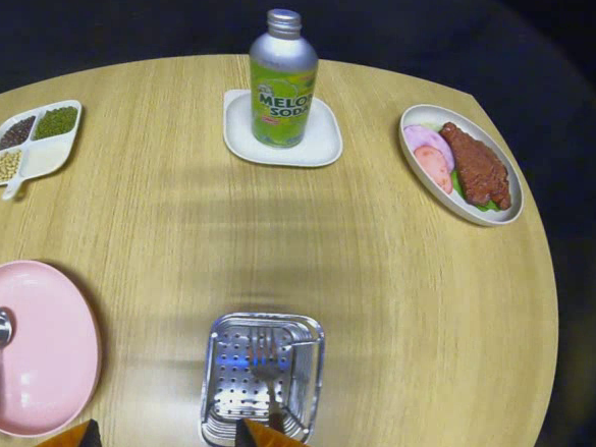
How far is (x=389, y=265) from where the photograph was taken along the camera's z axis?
33.4cm

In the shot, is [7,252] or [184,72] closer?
[7,252]

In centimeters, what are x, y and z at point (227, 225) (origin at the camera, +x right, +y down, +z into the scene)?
(-7.0, 0.2, 32.9)

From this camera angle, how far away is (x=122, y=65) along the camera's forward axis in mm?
465

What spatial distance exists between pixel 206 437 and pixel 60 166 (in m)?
0.383

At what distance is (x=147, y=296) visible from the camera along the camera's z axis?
0.925 feet

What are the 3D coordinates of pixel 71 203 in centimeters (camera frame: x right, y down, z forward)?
(-25.1, -3.9, 32.0)

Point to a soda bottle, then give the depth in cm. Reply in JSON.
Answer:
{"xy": [282, 82], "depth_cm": 27.9}

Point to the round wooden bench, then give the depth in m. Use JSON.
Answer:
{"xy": [384, 260], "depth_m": 0.335}

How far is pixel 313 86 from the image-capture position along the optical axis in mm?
296

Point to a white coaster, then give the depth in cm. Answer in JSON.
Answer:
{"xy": [323, 148], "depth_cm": 38.9}

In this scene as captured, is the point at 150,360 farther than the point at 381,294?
No

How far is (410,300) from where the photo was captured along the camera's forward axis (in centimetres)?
31.9

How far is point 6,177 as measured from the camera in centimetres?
31.2

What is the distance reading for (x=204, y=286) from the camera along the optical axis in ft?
0.969

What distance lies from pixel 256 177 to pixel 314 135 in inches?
3.96

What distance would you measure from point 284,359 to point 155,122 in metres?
0.356

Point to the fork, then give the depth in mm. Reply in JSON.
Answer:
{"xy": [267, 372], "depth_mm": 251}

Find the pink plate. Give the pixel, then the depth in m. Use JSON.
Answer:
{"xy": [53, 361], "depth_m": 0.227}

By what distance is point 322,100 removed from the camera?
1.430 ft

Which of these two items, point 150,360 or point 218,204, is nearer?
point 150,360

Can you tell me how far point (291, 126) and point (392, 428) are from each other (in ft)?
1.156

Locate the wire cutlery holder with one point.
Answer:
[221,392]
